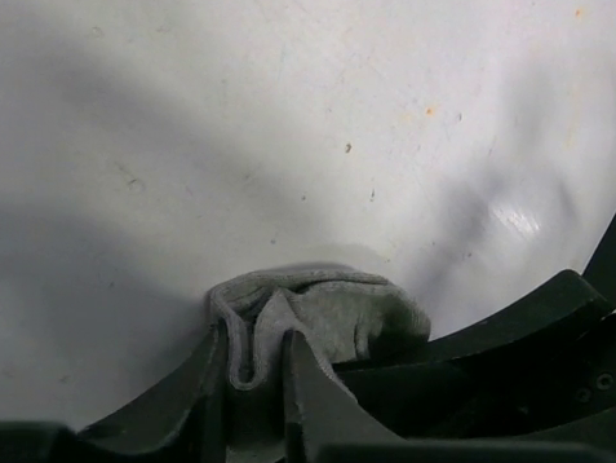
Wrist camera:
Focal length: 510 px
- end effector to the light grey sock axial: 2.3 centimetres
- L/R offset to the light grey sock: right by 3.1 centimetres
